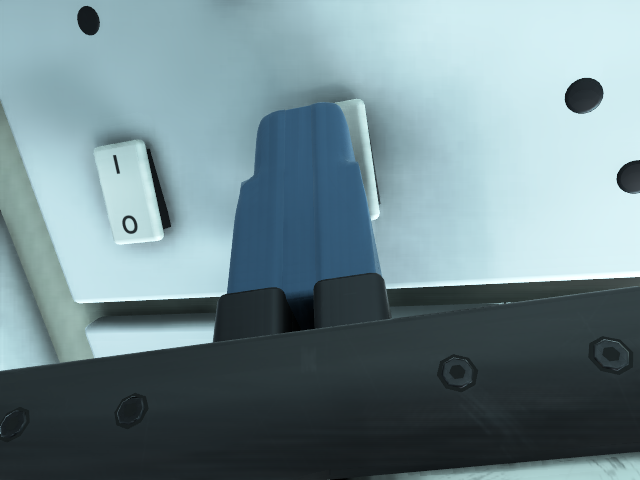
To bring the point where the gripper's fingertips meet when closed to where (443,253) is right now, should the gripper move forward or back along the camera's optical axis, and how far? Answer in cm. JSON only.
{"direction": "forward", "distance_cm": 1.9}

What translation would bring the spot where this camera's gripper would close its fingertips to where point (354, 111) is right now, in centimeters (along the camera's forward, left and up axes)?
(0.6, -1.0, 1.6)

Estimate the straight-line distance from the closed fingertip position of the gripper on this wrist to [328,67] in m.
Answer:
0.03

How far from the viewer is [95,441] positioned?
0.216ft

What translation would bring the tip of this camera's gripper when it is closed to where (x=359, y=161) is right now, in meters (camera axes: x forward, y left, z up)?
(0.009, -0.012, 0.002)

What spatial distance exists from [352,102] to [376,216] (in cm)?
3.2

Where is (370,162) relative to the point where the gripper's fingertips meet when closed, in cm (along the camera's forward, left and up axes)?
(0.9, -1.5, 0.2)

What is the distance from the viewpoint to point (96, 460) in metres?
0.06

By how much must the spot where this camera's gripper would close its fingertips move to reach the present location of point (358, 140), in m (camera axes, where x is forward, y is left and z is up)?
(0.008, -0.012, 0.008)

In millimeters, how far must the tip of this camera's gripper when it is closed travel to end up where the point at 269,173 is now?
30

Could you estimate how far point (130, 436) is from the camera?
0.07 m

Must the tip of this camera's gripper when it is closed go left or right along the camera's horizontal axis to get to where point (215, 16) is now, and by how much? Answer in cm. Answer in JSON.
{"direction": "left", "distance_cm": 2.9}

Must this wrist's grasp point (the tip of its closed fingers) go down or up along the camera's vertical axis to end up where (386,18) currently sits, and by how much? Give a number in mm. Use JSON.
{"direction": "up", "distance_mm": 39}

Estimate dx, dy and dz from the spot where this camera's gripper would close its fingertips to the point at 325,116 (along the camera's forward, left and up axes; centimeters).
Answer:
(-2.0, -0.2, 0.8)

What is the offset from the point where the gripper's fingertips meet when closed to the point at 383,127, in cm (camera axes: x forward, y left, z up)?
(1.2, -1.9, 1.3)

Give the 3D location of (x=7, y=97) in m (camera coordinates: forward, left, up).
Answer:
(0.179, 0.112, 0.051)

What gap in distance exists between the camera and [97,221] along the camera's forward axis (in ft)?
0.61

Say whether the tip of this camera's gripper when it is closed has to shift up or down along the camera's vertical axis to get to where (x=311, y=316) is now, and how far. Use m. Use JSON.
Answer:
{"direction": "down", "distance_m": 0.033}
